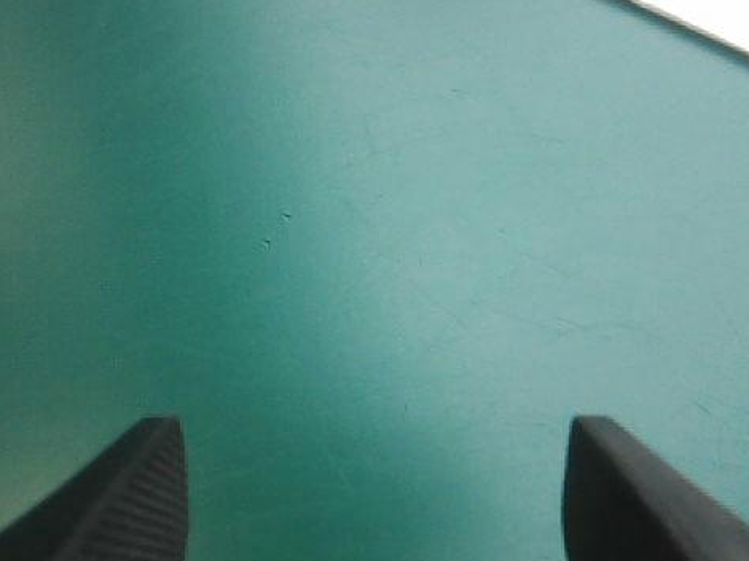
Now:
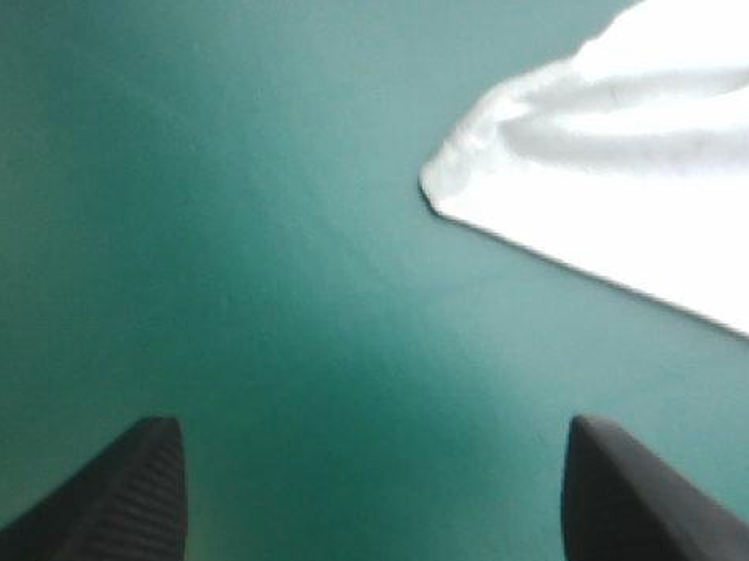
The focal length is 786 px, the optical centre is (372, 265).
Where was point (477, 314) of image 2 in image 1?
out of view
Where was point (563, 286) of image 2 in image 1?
out of view
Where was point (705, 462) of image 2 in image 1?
[565, 61]
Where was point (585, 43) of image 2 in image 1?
out of view
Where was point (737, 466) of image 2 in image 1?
[586, 65]
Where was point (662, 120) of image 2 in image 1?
out of view
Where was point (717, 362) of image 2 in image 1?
[583, 3]
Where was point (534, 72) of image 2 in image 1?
out of view
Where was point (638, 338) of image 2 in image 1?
out of view
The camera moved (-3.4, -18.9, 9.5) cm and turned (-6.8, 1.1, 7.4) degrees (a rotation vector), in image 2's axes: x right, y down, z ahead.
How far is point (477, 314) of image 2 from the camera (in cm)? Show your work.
In image 1: out of view, so can't triangulate
Estimated depth ≈ 23.2 cm
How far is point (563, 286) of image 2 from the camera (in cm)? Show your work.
In image 1: out of view, so can't triangulate
Estimated depth ≈ 23.3 cm
